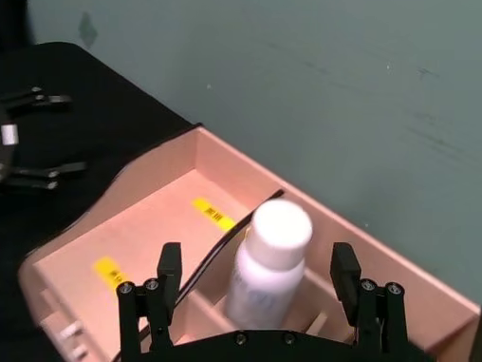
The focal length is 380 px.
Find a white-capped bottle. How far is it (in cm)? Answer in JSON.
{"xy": [270, 257], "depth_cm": 21.0}
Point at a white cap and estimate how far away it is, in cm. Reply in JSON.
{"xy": [278, 238], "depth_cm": 20.7}
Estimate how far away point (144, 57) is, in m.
0.65
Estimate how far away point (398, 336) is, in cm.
11.8
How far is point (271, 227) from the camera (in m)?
0.21
